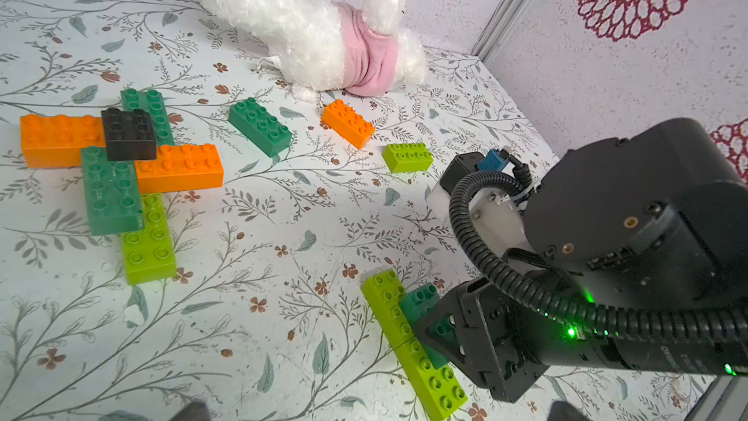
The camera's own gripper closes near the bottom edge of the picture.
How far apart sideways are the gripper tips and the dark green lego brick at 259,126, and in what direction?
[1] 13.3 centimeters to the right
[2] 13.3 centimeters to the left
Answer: [2]
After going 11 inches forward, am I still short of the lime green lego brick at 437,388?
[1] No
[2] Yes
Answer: [1]
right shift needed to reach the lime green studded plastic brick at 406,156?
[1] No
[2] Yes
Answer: [2]
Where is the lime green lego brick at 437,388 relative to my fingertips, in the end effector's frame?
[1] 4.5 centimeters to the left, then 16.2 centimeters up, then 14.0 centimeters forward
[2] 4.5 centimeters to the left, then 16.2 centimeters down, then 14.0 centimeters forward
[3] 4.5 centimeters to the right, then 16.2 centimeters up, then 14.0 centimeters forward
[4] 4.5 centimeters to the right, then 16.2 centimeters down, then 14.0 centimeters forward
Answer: [4]
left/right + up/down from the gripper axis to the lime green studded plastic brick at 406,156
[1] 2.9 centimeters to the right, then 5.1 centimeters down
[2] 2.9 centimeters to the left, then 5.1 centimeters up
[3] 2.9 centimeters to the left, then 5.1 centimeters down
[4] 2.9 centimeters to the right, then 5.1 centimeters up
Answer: [1]
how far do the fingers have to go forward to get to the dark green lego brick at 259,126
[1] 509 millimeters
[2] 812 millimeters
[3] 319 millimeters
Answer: [3]
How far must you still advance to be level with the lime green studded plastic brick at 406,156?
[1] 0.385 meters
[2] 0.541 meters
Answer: [1]
